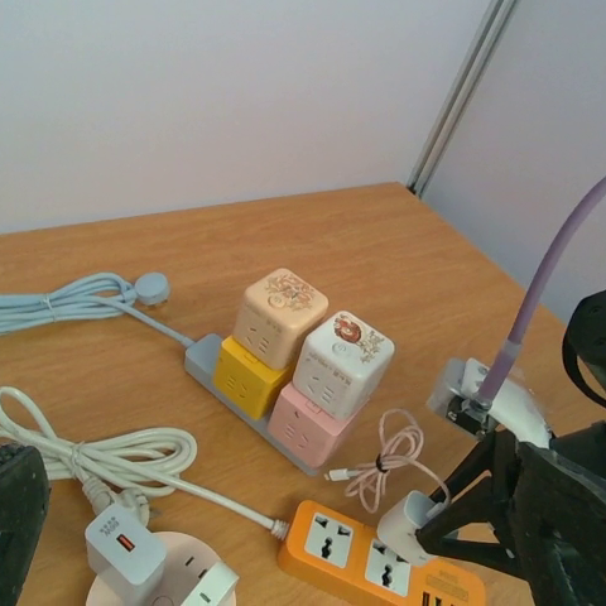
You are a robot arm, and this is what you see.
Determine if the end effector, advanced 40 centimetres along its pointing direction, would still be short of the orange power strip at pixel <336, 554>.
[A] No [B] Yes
[A]

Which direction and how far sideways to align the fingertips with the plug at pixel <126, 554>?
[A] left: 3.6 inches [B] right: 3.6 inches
[A]

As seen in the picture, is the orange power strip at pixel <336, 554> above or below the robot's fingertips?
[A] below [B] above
[A]

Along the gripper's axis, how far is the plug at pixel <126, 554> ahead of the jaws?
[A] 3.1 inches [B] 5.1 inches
[B]

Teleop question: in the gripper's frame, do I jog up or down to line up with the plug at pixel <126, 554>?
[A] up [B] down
[B]

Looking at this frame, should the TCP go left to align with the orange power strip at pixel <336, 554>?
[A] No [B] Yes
[A]

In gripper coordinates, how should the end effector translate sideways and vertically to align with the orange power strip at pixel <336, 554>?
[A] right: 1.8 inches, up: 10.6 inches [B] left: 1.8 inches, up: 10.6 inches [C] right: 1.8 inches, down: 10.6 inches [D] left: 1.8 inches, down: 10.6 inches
[C]

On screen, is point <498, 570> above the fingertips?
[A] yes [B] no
[B]

